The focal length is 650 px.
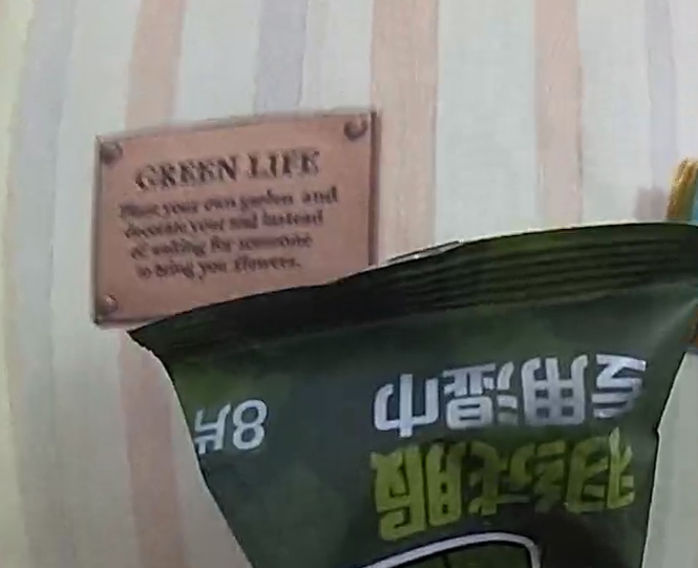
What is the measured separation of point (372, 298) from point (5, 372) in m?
0.111

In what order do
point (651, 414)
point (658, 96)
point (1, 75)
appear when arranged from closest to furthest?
1. point (651, 414)
2. point (658, 96)
3. point (1, 75)

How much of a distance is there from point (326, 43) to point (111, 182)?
5.6 cm

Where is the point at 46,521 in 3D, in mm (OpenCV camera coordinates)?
(-79, 54, 141)

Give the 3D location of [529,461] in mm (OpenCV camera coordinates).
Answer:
(22, 22, 74)

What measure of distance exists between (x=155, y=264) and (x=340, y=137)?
47 millimetres

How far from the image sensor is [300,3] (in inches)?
5.27

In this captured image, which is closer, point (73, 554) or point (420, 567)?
point (420, 567)

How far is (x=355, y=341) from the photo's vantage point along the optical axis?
0.081 meters

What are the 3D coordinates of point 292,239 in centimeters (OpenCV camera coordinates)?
(-1.2, -0.9, 13.2)

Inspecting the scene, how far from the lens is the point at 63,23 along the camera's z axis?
0.474 feet

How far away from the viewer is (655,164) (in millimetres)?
122

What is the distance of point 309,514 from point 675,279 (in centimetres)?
5.6

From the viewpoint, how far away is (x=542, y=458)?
2.89 inches

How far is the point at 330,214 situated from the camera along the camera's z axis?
13.1cm

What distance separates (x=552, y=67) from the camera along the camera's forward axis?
12.5 centimetres

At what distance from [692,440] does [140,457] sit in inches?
4.83

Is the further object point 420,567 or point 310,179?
point 310,179

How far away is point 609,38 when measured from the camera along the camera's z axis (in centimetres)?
12.4

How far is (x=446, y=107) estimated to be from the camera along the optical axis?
0.421 feet

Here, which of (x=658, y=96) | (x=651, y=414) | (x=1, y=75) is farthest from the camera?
(x=1, y=75)

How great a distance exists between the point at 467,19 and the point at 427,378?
86mm
